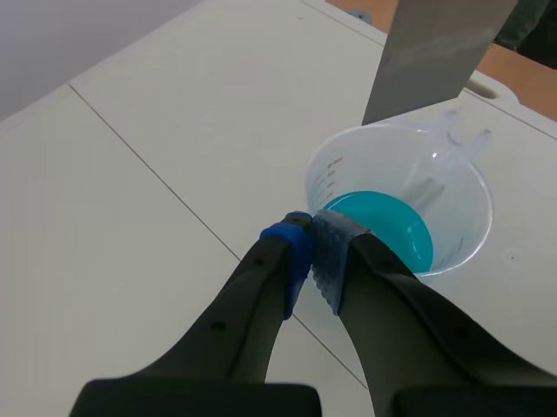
For pixel (15,228) versus pixel (63,321), the deeper object is pixel (15,228).
Pixel (325,189) has a depth from the camera of 23 centimetres.
Seen from the camera, pixel (505,183) lies at a depth of 28 centimetres.
The estimated depth of pixel (364,347) from the camera is 9 centimetres.
